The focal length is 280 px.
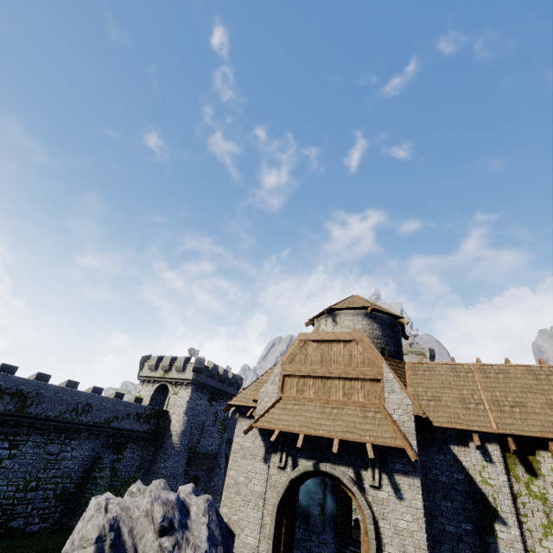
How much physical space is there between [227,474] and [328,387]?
7755 mm

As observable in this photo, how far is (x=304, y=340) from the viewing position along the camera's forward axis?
13.2m

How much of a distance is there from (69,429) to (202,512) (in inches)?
866

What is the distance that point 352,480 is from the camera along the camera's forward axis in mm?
9531

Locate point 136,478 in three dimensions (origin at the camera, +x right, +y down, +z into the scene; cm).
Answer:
(-1547, 2223, 3047)

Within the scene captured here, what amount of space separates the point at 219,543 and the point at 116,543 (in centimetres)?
354

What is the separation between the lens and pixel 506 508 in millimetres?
9742

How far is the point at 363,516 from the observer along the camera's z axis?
29.9 feet

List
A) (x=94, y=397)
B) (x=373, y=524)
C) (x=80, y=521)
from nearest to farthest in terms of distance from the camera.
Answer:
1. (x=373, y=524)
2. (x=80, y=521)
3. (x=94, y=397)

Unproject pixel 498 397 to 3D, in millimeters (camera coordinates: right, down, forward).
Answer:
(9562, 5180, 11883)

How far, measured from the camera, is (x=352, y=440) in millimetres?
9609

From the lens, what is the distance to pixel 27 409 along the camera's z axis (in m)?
22.3

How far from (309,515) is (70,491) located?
22.8m

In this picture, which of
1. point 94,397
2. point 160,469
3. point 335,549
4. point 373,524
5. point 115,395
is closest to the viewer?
point 373,524

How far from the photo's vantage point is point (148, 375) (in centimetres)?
3903

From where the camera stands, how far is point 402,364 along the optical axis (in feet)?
49.1

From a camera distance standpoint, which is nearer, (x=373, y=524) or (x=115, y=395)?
(x=373, y=524)

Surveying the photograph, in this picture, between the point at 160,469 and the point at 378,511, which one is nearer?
the point at 378,511

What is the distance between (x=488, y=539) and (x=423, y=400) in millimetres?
4659

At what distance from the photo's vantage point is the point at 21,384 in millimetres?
22156

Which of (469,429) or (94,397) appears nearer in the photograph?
(469,429)

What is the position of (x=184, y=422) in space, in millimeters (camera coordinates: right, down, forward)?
(-11149, 17640, 33500)

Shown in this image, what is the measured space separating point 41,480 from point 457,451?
31123 millimetres
